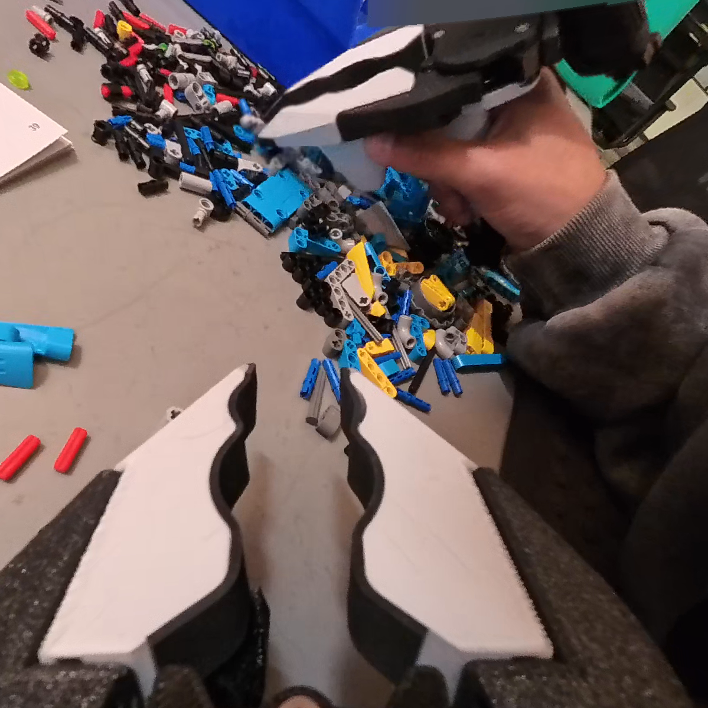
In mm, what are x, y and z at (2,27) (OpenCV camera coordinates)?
(-175, -159, 242)

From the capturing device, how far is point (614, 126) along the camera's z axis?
2.914 metres

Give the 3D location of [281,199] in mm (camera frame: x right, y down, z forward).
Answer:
(-44, -87, 290)

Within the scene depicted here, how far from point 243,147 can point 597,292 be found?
0.227 metres

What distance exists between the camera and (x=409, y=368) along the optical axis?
0.276m

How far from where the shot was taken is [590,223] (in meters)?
0.281

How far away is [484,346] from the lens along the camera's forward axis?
0.334m

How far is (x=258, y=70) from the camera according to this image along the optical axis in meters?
0.367

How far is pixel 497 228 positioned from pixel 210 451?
0.826ft

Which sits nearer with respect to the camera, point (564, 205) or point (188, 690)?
point (188, 690)

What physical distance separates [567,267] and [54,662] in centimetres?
30.1

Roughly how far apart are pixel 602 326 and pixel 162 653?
288 mm

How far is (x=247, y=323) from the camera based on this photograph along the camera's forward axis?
22.9 centimetres

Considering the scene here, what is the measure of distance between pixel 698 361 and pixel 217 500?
297mm

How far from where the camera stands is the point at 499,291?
16.08 inches

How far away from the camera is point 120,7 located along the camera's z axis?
0.315 meters

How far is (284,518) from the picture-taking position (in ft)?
0.594

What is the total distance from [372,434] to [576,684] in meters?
0.057

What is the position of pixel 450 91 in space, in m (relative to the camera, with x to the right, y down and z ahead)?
(0.041, -0.116, 0.241)
